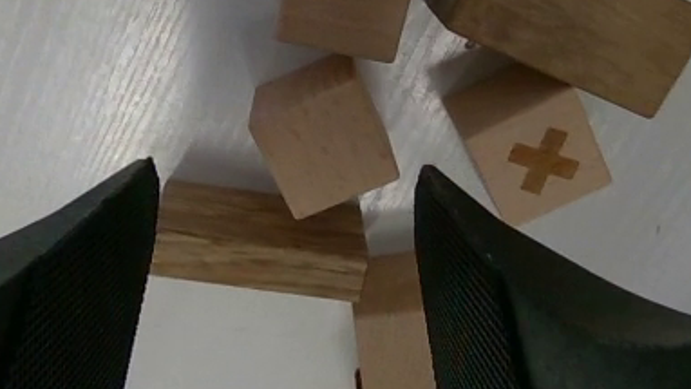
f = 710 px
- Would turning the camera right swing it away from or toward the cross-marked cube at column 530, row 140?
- Toward
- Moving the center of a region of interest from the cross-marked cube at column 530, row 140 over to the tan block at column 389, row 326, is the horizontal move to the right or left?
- Left
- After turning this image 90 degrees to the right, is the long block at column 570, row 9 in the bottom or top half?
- Bottom
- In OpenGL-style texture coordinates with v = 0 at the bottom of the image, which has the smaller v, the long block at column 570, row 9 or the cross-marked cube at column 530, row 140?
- The cross-marked cube
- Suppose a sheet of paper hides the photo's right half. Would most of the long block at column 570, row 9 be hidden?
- Yes
